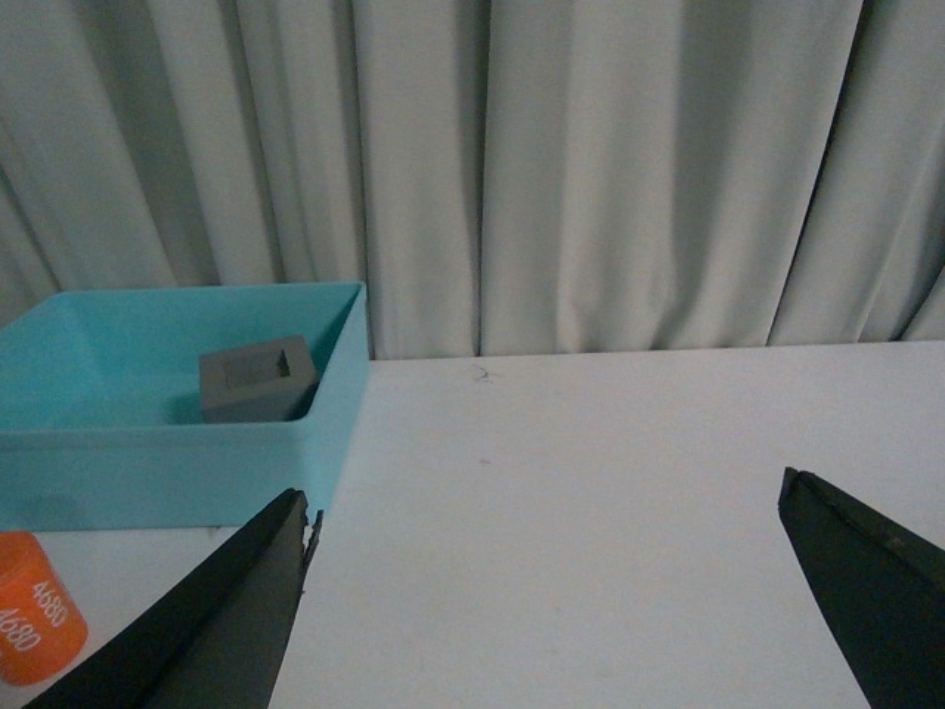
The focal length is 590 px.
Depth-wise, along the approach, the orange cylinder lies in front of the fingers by 13.6 cm.
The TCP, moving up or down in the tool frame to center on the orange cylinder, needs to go 23.3 cm down.
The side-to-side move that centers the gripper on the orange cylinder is 25.5 cm to the left.
